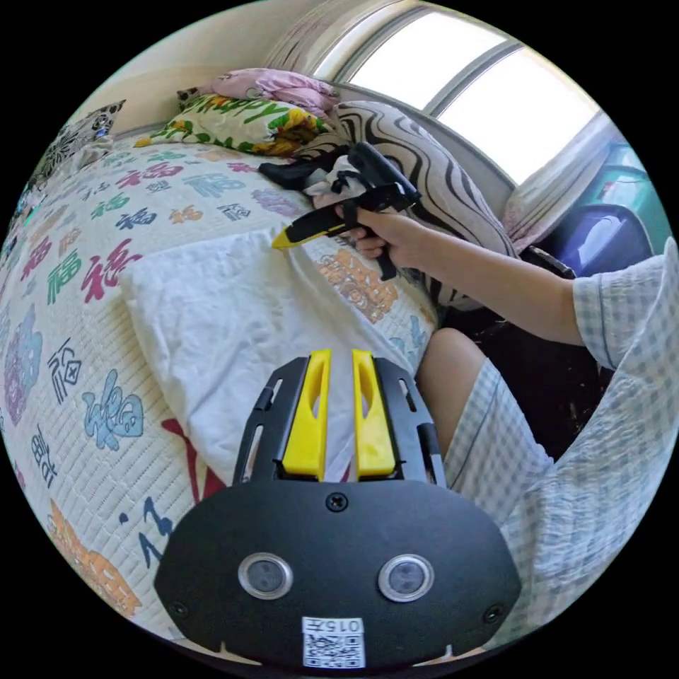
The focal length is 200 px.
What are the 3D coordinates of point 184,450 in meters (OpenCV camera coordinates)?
(-0.169, 0.111, 0.154)

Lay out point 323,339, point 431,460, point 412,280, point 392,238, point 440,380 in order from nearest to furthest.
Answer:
point 431,460 → point 392,238 → point 323,339 → point 440,380 → point 412,280

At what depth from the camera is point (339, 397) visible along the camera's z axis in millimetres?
252

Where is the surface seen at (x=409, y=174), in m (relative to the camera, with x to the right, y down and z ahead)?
(0.193, -0.500, 0.425)

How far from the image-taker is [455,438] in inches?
11.09

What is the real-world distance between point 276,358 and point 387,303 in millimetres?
280

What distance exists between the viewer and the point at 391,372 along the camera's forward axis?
10.0 cm

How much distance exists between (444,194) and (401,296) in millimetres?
334

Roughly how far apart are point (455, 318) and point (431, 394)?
0.923ft

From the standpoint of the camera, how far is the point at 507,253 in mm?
409

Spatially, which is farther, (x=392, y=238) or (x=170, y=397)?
(x=392, y=238)

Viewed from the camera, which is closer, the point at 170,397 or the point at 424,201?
the point at 170,397

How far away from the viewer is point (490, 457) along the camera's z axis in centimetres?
22.5

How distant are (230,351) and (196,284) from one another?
12.4 cm

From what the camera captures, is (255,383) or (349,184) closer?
(255,383)

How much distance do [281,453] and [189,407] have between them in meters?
0.17

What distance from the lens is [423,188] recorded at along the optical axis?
16.45 inches

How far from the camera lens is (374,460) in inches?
2.44

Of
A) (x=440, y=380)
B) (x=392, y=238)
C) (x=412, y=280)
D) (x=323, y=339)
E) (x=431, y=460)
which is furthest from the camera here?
(x=412, y=280)

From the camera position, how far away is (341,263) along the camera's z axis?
0.42 m

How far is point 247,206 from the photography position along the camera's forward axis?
0.37 m

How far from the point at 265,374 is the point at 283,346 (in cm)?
4.4

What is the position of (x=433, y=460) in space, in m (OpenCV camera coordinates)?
(0.033, 0.042, 0.061)
